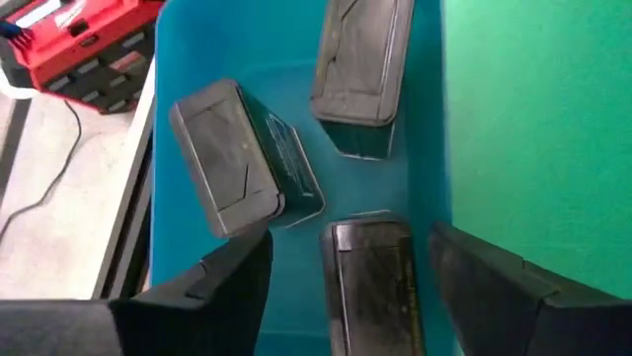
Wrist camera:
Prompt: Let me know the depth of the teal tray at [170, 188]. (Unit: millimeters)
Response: 146 mm

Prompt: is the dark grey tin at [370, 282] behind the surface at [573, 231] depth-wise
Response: no

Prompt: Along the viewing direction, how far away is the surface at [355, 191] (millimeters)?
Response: 191 mm

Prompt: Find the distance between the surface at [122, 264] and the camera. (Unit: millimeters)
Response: 206 mm

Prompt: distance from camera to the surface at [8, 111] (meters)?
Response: 1.280 m

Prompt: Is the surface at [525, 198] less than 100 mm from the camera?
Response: no

